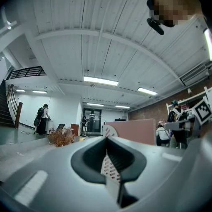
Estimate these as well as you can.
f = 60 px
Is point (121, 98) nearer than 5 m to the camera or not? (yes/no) yes
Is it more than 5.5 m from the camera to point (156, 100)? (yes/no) no
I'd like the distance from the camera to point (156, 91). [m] It's roughly 3.05 m from the lens.
